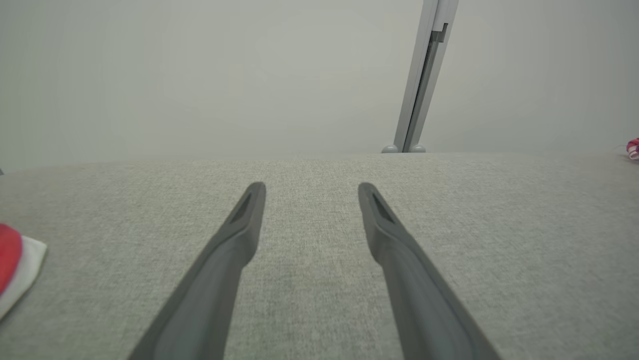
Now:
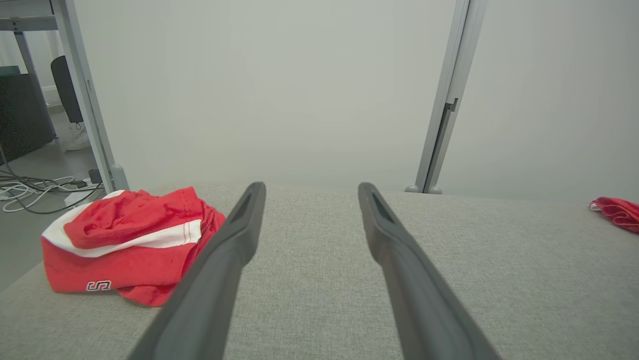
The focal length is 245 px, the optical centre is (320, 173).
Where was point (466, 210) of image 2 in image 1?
[496, 173]
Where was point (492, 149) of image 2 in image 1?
[485, 93]
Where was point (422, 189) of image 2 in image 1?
[402, 148]
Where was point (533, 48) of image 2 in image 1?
out of view
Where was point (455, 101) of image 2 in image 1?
[444, 27]
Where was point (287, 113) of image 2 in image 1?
[213, 53]
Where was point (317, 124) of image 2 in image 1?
[260, 67]
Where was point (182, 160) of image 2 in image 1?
[70, 136]
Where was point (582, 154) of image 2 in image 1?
[580, 95]
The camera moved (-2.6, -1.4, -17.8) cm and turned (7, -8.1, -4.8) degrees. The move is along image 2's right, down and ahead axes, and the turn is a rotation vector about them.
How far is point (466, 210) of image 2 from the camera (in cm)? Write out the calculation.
In image 1: (496, 173)
Lens distortion: small
Corrected for the turn = (496, 173) rotated by (-7, 8.1, 4.8) degrees = (555, 223)
Shift in x = 555 - 466 = 89 px
Pixels from centre = 555 - 320 = 235 px
Depth = (focal length * move right - pixels from centre * move ahead) / shift = (245 * (-2.6) - 235 * (-17.8)) / 89 = (-637 - (-4183)) / 89 = 3546 / 89 = 39.8 cm
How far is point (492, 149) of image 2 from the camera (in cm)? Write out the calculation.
In image 1: (485, 93)
Lens distortion: small
Corrected for the turn = (485, 93) rotated by (-7, 8.1, 4.8) degrees = (540, 134)
Shift in x = 540 - 492 = 48 px
Pixels from centre = 540 - 320 = 220 px
Depth = (focal length * move right - pixels from centre * move ahead) / shift = (245 * (-2.6) - 220 * (-17.8)) / 48 = (-637 - (-3916)) / 48 = 3279 / 48 = 68.3 cm
